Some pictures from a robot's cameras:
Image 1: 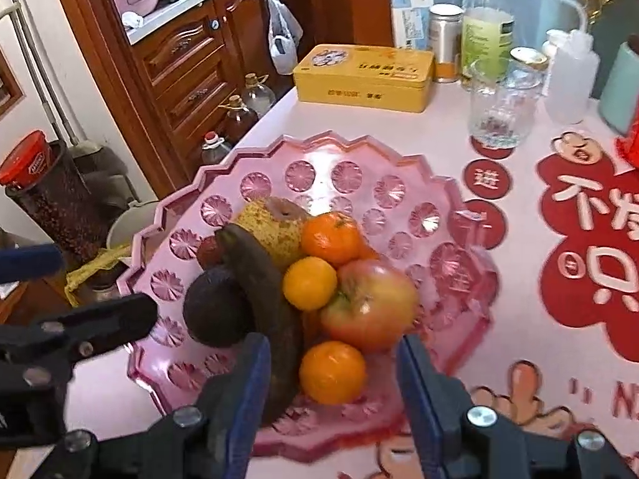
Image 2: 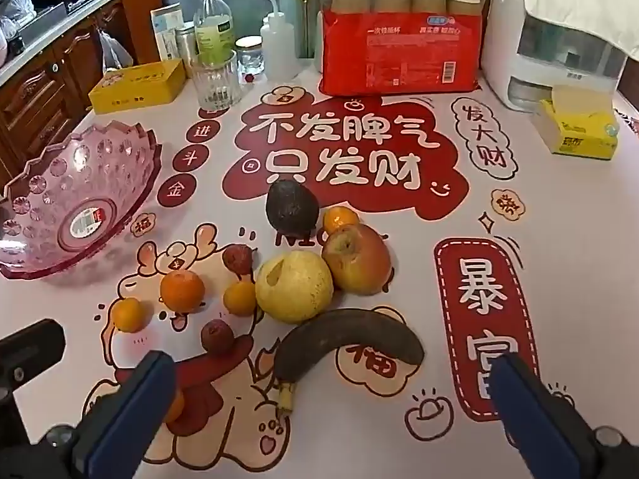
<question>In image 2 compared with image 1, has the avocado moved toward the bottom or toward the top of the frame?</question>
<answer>toward the top</answer>
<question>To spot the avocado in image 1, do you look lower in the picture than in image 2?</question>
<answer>yes</answer>
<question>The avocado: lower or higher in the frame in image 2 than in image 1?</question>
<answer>higher</answer>
